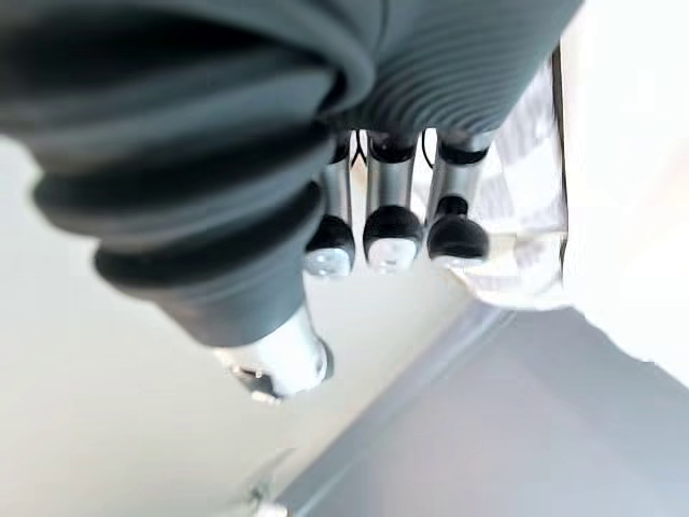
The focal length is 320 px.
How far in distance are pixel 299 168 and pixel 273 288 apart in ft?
0.121

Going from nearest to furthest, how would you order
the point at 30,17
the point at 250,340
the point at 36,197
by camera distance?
the point at 30,17, the point at 36,197, the point at 250,340

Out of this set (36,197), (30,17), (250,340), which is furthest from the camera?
(250,340)

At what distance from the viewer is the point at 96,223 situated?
3.26 inches

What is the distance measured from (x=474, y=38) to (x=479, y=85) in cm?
1.5

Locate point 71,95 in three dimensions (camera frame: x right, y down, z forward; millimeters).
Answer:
(-53, -35, 65)

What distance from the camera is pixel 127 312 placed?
2.758 ft

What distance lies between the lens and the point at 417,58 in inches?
2.93

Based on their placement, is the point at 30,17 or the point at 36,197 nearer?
the point at 30,17

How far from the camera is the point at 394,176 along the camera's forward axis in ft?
0.444

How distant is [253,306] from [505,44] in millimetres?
91

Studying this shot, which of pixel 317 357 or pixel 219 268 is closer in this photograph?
pixel 219 268

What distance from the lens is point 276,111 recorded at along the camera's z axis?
63 mm

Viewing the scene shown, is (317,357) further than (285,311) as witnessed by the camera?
Yes

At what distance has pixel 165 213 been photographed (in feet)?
0.265

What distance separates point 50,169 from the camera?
0.082 metres

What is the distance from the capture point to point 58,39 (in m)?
0.062

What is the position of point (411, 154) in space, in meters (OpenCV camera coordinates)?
(0.032, -0.049, 0.137)

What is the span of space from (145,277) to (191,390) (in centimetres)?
115.3

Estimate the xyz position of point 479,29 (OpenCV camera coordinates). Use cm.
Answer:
(3.0, -5.1, 6.8)

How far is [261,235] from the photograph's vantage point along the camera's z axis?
7.7 cm

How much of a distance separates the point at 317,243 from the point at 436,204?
56 mm

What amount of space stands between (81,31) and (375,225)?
0.346 feet
